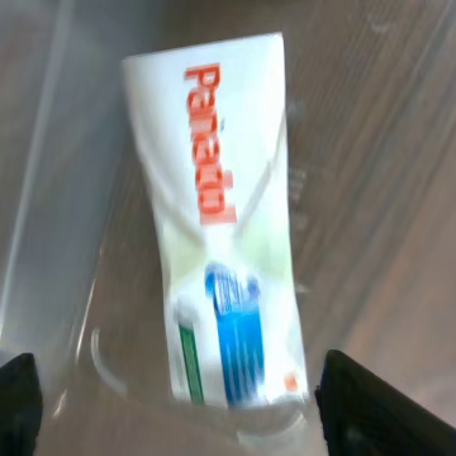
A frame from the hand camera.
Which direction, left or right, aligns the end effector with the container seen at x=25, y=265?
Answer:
left
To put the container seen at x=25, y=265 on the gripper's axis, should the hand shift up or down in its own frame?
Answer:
down
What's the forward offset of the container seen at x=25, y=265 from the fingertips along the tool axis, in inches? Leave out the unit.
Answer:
3.7
